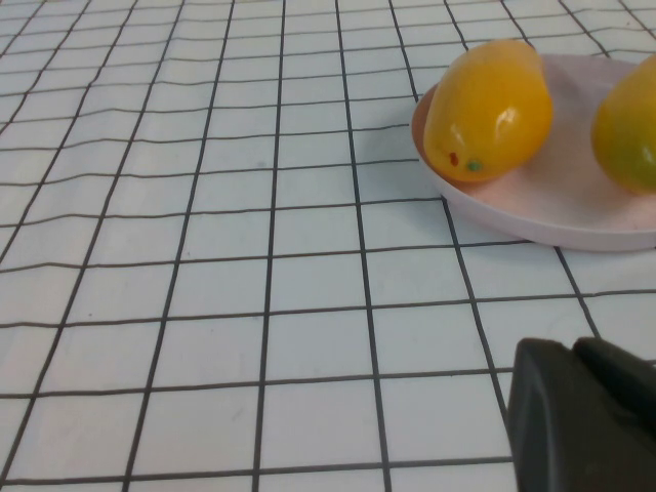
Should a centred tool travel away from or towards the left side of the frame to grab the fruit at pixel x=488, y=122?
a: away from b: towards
a
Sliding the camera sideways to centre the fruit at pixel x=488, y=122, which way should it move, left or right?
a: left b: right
b
